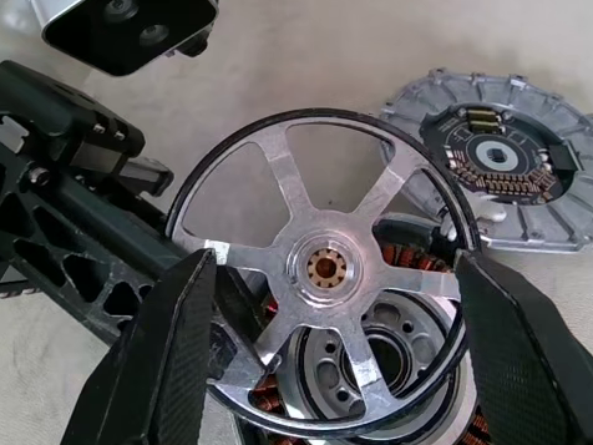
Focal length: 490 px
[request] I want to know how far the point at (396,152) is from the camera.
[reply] 122 mm
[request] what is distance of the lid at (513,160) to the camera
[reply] 184 mm
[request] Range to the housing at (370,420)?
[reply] 121 mm
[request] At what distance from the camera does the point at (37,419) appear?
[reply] 175 mm
